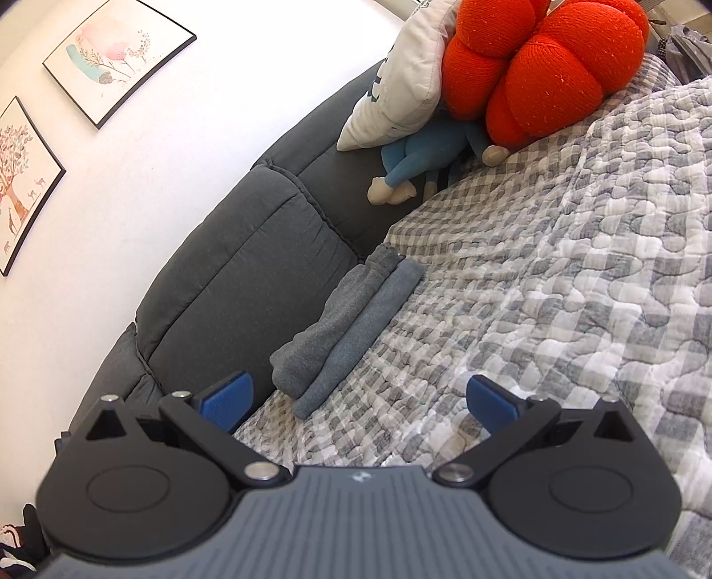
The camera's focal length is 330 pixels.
Guess the length of the grey garment near [401, 282].
Measured along its longest side, the grey garment near [401, 282] is about 24.2cm.
how far away is the red knitted cushion near [552, 95] from the blue plush toy near [436, 145]
A string stretched from the blue plush toy near [436, 145] to the red knitted cushion near [552, 95] would measure 30.2cm.
Estimate the distance from the camera to the quilted bed cover.
The camera is separated from the quilted bed cover by 15.7cm.
Do you know how wide the grey garment near [401, 282] is?
Measured across, the grey garment near [401, 282] comes to 3.3cm.
Can you tell how far the blue plush toy is from the camera?
The picture puts the blue plush toy at a depth of 56.7cm.
